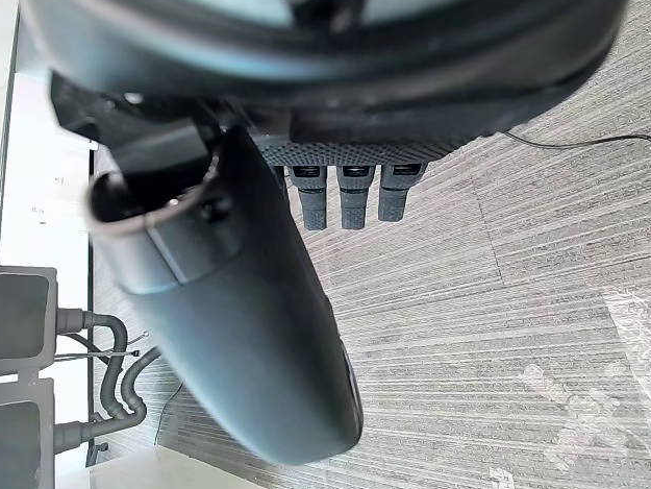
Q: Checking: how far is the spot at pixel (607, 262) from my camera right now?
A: 19 inches.
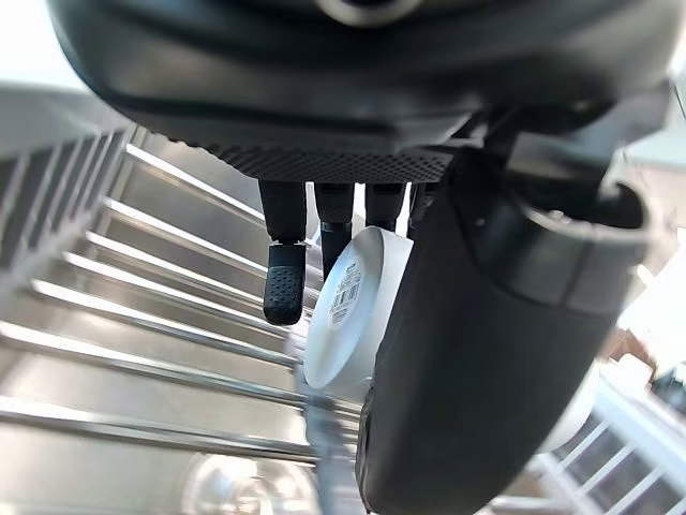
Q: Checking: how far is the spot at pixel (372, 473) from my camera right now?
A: 3 inches.
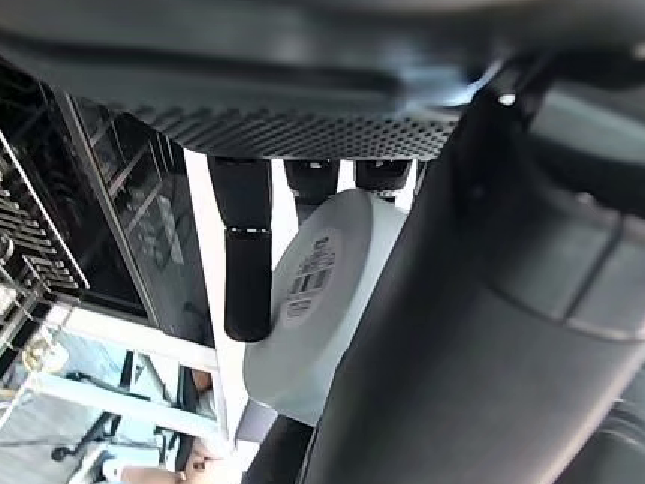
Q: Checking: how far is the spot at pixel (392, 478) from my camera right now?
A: 2 inches.
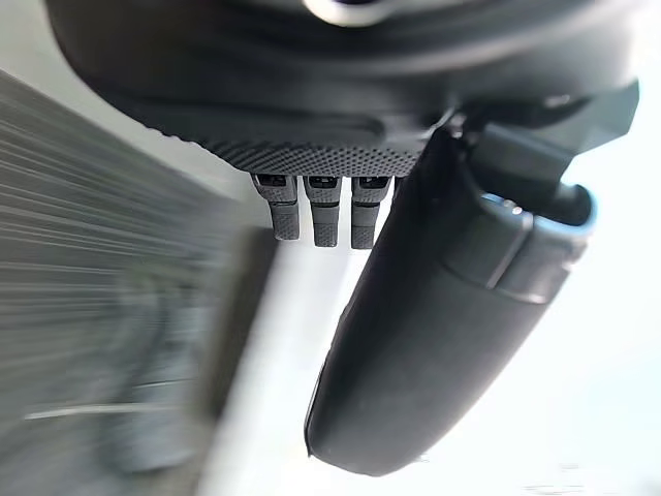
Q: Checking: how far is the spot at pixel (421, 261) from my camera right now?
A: 2 inches.
